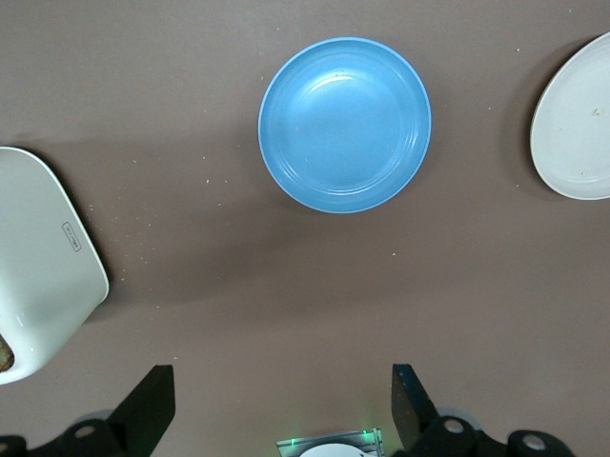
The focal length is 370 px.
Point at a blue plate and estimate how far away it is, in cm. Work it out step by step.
Location: (344, 124)
Edge pixels: (345, 37), (345, 213)
Size in the image = 213 - 37 = 176 px
True size ~ 20.0 cm
Distance from the camera = focal length * true size / size in the image = 370 * 20.0 / 176 = 42.0 cm
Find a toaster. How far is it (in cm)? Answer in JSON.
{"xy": [38, 257], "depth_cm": 39.0}
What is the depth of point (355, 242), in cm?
51.2
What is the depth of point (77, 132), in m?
0.438
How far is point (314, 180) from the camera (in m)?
0.462
